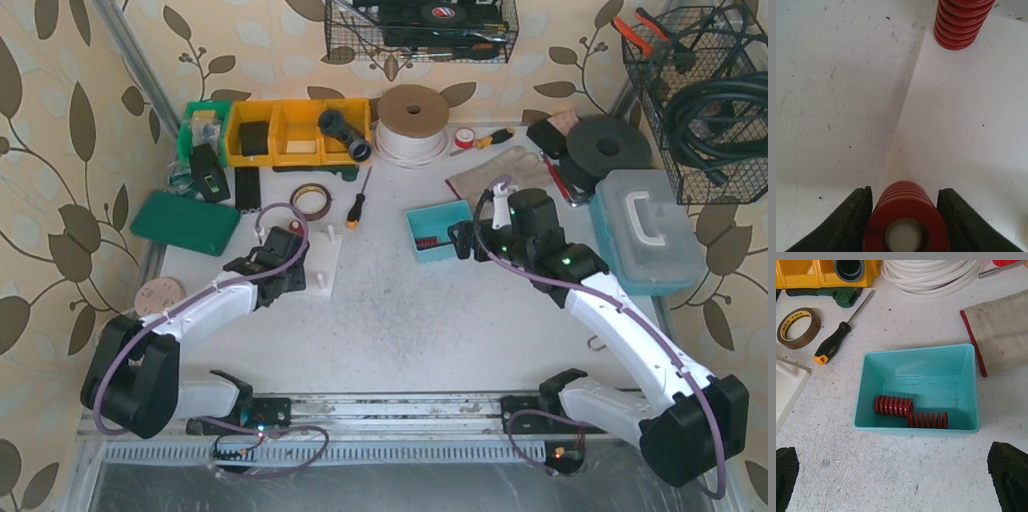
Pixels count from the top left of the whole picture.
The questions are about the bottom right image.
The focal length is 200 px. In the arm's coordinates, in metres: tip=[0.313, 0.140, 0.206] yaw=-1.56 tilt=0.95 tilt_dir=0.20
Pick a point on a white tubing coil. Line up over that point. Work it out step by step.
White tubing coil: pixel (930, 275)
Spot straight below the gripper: (929, 474)
Error right in the image ≈ 0.034 m
Error up in the image ≈ 0.316 m
Image right, in the arm's axes = (cos(yaw), sin(yaw)) = (cos(-1.56), sin(-1.56)) = (0.011, -1.000)
Image up, in the arm's axes = (-sin(yaw), cos(yaw)) = (1.000, 0.011)
Move = error right × image right + error up × image up = 0.034 × (0.011, -1.000) + 0.316 × (1.000, 0.011) = (0.316, -0.031) m
Target = tip + move = (0.313, 0.140) + (0.316, -0.031) = (0.629, 0.109) m
Distance to move = √(0.316² + (-0.031)²) = 0.318 m
Lined up to begin with (within 0.02 m)? 0.318 ≥ 0.02, so no
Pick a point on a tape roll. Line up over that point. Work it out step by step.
Tape roll: pixel (799, 327)
Spot straight below the gripper: (929, 474)
Error right in the image ≈ -0.263 m
Error up in the image ≈ 0.308 m
Image right, in the arm's axes = (cos(yaw), sin(yaw)) = (cos(-1.56), sin(-1.56)) = (0.011, -1.000)
Image up, in the arm's axes = (-sin(yaw), cos(yaw)) = (1.000, 0.011)
Move = error right × image right + error up × image up = -0.263 × (0.011, -1.000) + 0.308 × (1.000, 0.011) = (0.305, 0.266) m
Target = tip + move = (0.313, 0.140) + (0.305, 0.266) = (0.618, 0.406) m
Distance to move = √(0.305² + 0.266²) = 0.405 m
Lined up to begin with (within 0.02 m)? 0.405 ≥ 0.02, so no
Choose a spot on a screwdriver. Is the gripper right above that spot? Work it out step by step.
Screwdriver: pixel (839, 338)
Spot straight below the gripper: (929, 474)
Error right in the image ≈ -0.148 m
Error up in the image ≈ 0.241 m
Image right, in the arm's axes = (cos(yaw), sin(yaw)) = (cos(-1.56), sin(-1.56)) = (0.011, -1.000)
Image up, in the arm's axes = (-sin(yaw), cos(yaw)) = (1.000, 0.011)
Move = error right × image right + error up × image up = -0.148 × (0.011, -1.000) + 0.241 × (1.000, 0.011) = (0.239, 0.151) m
Target = tip + move = (0.313, 0.140) + (0.239, 0.151) = (0.552, 0.291) m
Distance to move = √(0.239² + 0.151²) = 0.283 m
Lined up (within 0.02 m)? 0.283 ≥ 0.02, so no
